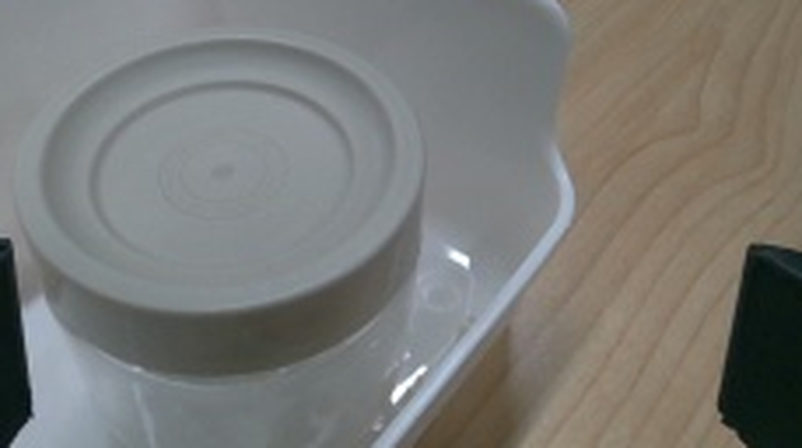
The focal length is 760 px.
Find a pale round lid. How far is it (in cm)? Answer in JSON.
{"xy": [218, 187], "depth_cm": 14.8}
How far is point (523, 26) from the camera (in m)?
0.180
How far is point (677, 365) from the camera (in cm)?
21.5
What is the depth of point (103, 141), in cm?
15.3
